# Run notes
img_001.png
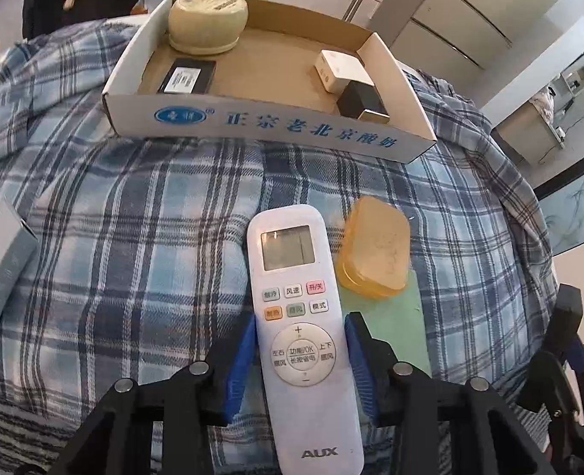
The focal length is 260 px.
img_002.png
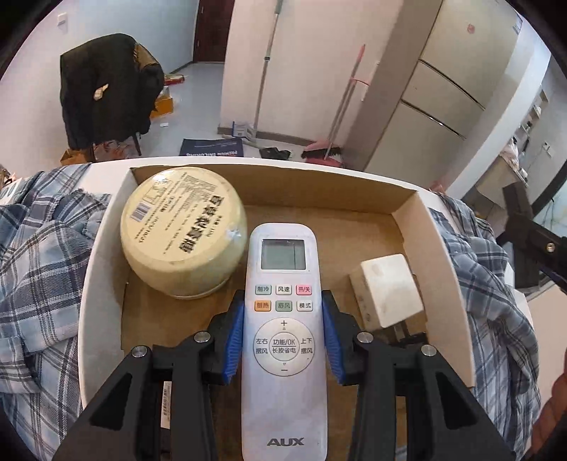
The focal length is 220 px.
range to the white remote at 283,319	4 in.
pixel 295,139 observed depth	58 in.
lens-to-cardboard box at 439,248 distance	6 in.
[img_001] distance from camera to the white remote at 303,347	4 in.
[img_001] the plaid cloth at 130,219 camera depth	5 in.
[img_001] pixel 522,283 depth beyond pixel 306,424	5 in.
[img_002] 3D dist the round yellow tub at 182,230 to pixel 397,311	5 in.
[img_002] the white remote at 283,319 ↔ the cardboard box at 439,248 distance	5 in.
